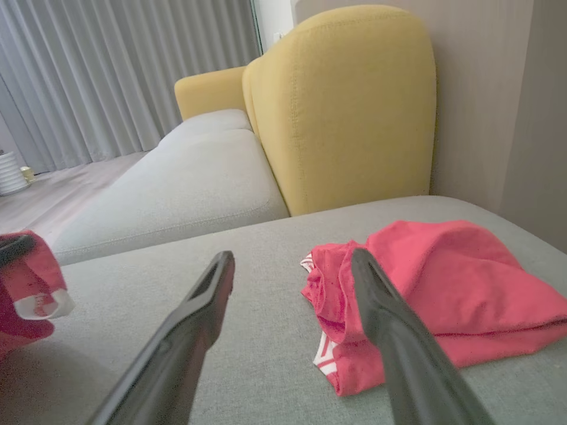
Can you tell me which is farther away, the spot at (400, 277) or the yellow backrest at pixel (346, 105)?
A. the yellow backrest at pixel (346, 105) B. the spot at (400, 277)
A
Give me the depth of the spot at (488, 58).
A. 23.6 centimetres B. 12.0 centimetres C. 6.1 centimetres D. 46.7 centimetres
D
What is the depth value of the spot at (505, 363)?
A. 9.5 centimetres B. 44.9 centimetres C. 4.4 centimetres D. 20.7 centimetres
D
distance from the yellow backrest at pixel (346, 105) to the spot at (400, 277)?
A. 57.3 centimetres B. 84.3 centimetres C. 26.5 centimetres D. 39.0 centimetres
D
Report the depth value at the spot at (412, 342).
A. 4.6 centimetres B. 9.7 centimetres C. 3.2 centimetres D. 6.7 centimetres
D
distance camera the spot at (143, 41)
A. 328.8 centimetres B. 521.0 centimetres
A
